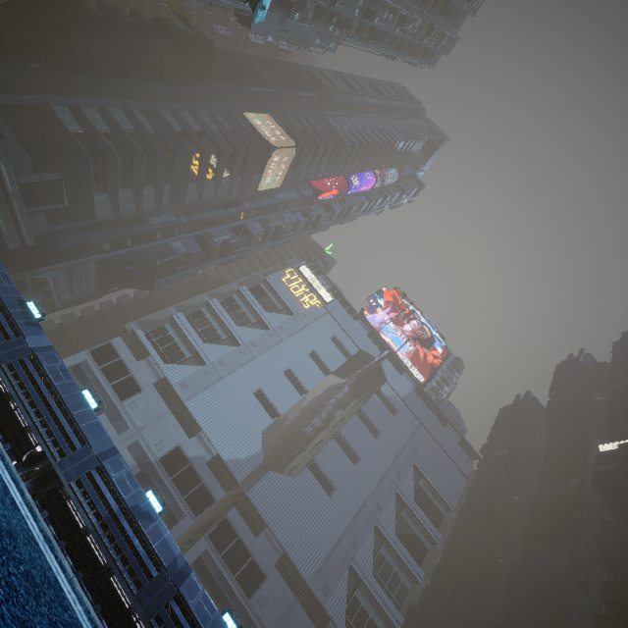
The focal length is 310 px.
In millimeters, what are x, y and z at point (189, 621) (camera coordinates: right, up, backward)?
(-4843, -12001, -12250)

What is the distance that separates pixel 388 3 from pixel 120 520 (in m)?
58.4

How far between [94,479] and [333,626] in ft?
123

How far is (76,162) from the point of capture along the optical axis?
3200 cm

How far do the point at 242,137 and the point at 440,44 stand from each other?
129 feet

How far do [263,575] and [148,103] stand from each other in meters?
59.1

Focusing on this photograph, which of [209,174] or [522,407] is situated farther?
[522,407]

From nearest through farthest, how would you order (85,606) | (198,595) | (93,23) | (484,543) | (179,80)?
(85,606)
(198,595)
(93,23)
(179,80)
(484,543)

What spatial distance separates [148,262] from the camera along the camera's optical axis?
4300 cm

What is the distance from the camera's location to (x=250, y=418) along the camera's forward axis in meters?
43.1

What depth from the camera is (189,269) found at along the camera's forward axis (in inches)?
1973

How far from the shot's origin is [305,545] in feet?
125

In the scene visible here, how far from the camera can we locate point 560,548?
4184cm

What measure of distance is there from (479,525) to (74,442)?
58533mm

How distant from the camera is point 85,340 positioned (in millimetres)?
52188

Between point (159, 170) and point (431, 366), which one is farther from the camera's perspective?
point (431, 366)

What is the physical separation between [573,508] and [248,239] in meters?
64.4

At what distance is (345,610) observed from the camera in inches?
1451

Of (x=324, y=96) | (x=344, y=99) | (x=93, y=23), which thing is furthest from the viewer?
(x=344, y=99)

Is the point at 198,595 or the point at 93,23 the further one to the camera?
the point at 93,23

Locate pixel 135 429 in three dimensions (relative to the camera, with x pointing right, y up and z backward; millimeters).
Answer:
(-20631, -13356, -36375)

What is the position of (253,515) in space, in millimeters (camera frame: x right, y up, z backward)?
(-7507, -25085, -39062)

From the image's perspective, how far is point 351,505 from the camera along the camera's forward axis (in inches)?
1689
